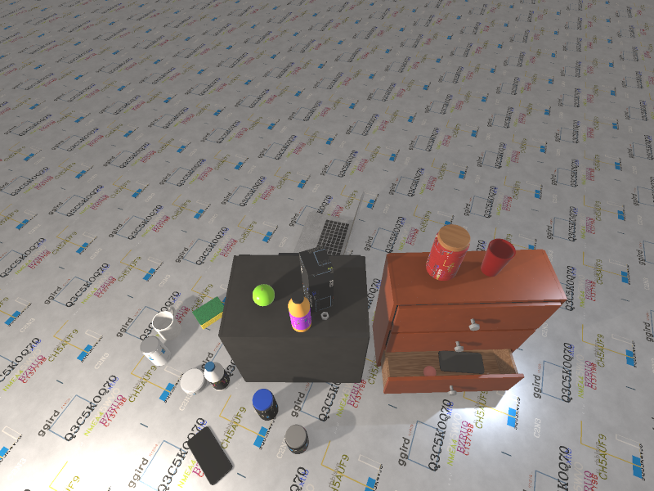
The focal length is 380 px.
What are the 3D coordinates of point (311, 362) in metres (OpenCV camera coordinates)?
(-0.047, 0.361, 1.169)

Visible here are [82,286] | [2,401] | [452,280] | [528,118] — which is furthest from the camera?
[528,118]

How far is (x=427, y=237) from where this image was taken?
5.631 feet

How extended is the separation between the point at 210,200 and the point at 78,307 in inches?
28.44

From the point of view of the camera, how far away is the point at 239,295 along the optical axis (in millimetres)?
1100

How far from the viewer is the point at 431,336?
1.132 metres

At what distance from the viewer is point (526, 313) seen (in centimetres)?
102.3

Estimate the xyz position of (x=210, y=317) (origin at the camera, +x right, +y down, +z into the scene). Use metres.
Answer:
(-0.446, 0.277, 1.443)

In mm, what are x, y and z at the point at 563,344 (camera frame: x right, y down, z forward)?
(882, 370, 1405)

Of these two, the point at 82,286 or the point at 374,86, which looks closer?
the point at 82,286

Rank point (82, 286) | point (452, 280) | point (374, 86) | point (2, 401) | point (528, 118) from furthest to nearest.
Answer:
point (374, 86), point (528, 118), point (82, 286), point (2, 401), point (452, 280)

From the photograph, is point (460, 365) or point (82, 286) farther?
point (82, 286)

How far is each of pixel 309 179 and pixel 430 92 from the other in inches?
43.17

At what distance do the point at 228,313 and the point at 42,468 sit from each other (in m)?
0.806

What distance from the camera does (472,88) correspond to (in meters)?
2.448

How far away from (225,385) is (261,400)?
0.195 metres

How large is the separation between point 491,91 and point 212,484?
8.416 feet

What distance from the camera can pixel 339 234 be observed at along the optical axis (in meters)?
1.717

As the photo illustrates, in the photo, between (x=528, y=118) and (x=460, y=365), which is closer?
(x=460, y=365)

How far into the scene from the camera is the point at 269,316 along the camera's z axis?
105.9cm

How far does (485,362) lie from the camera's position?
1357 mm

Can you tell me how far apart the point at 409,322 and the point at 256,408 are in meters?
0.546

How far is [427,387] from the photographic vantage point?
124.8cm
